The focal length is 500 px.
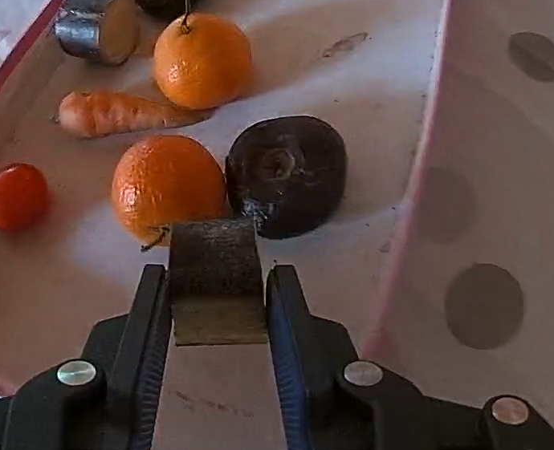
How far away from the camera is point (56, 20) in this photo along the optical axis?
201 mm

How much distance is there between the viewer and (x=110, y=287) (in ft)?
0.585

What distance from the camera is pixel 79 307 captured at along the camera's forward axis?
0.580ft

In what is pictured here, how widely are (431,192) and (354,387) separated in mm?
117

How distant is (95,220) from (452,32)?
0.591 ft

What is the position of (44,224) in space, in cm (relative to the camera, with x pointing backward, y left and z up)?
(-19.3, 9.7, -0.2)

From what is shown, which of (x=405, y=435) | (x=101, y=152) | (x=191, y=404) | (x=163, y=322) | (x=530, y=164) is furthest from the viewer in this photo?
(x=101, y=152)

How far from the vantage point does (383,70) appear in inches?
7.99

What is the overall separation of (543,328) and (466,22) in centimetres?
14.3

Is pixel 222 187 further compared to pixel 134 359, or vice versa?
pixel 222 187

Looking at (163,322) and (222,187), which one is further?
(222,187)

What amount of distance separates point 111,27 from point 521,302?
0.674 feet

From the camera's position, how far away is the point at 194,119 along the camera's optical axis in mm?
203

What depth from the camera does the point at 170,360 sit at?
0.542ft

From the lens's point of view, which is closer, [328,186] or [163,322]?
[163,322]

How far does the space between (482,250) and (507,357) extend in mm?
40

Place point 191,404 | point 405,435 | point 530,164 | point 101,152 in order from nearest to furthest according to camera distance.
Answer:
point 405,435
point 191,404
point 530,164
point 101,152

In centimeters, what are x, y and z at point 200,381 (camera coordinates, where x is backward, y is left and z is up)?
(-16.1, 2.5, -5.4)

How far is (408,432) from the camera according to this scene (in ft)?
0.230

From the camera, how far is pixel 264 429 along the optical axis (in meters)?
0.153

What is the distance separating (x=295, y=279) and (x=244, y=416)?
67 millimetres

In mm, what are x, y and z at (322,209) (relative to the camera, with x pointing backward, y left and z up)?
(-164, -15, 5)

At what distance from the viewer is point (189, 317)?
0.115 metres
